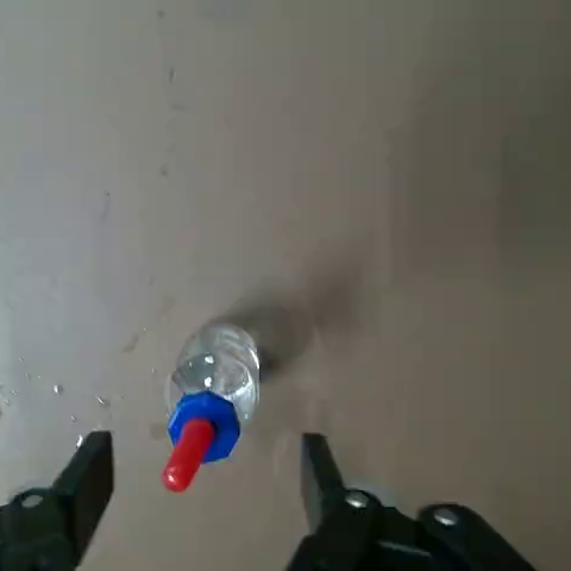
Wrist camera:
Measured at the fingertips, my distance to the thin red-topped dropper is 0.058 metres.
